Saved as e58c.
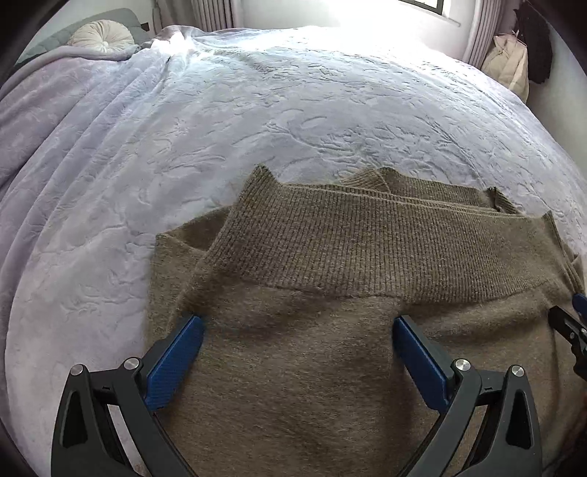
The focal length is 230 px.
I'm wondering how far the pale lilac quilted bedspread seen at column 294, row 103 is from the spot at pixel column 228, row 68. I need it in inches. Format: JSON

{"answer_in": 10.8}

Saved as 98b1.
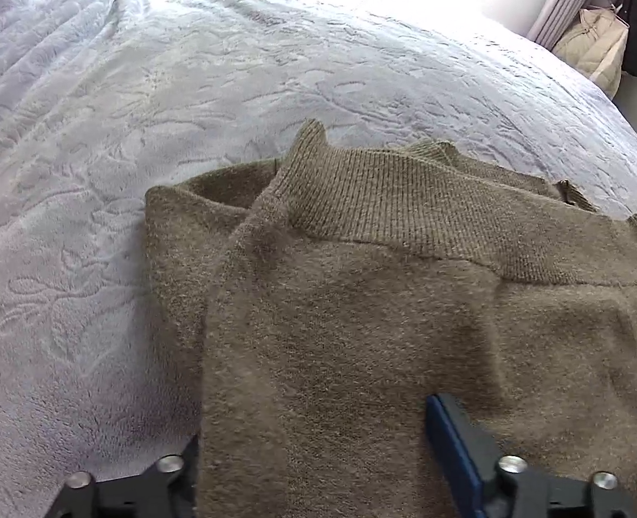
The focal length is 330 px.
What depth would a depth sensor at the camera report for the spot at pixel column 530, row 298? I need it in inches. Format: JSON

{"answer_in": 5.4}

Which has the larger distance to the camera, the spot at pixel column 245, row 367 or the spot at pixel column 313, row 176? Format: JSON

{"answer": "spot at pixel column 313, row 176"}

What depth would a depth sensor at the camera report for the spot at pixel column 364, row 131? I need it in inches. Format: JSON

{"answer_in": 8.3}

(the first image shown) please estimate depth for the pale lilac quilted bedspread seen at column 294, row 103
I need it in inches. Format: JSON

{"answer_in": 9.1}

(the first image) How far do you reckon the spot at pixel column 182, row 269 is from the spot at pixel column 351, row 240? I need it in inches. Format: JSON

{"answer_in": 4.0}

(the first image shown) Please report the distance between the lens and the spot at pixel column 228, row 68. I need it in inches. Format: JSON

{"answer_in": 13.7}

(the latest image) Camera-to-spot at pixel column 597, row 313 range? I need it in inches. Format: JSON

{"answer_in": 5.4}

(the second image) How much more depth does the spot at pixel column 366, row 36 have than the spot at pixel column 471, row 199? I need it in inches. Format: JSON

{"answer_in": 7.4}

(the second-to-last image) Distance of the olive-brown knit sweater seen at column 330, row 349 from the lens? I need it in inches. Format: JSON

{"answer_in": 3.8}

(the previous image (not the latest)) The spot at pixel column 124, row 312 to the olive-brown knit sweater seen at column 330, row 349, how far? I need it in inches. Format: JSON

{"answer_in": 5.2}

